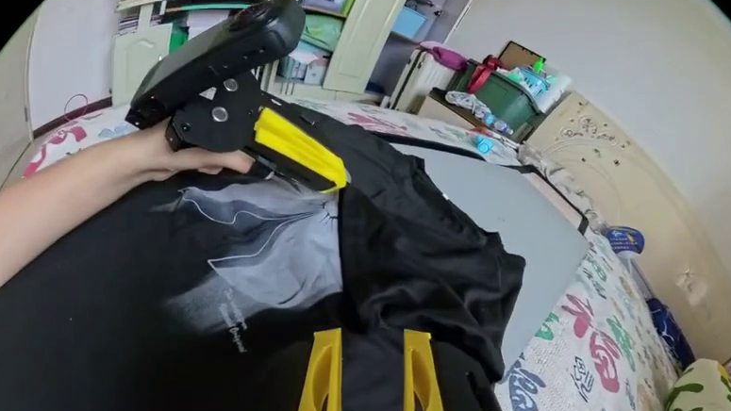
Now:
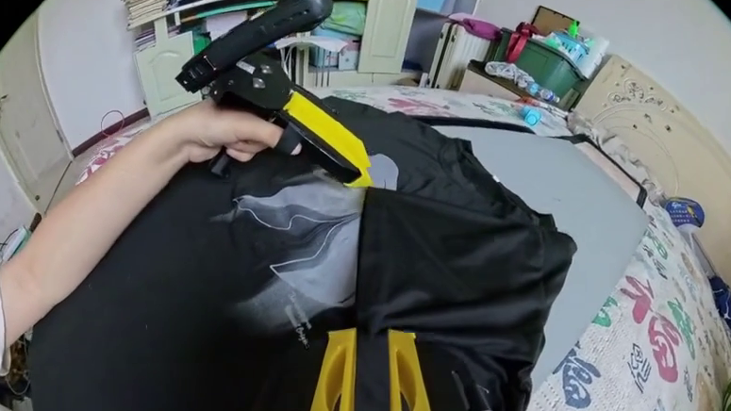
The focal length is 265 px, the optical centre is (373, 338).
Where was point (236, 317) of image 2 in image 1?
[165, 313]
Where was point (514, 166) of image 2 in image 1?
[462, 188]
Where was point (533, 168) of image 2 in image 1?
[481, 191]
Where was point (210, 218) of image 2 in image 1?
[152, 208]
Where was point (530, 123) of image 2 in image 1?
[482, 150]
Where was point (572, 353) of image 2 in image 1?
[517, 365]
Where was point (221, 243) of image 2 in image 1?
[159, 233]
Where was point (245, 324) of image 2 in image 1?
[176, 321]
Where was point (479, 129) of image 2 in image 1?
[433, 151]
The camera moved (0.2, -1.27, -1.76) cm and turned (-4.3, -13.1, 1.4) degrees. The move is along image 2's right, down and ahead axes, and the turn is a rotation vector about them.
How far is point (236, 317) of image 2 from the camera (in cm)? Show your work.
In image 1: (165, 313)
Lens distortion: too large to triangulate
Estimated depth ~ 24.2 cm
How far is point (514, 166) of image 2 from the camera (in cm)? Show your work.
In image 1: (462, 188)
Lens distortion: too large to triangulate
Estimated depth ~ 49.6 cm
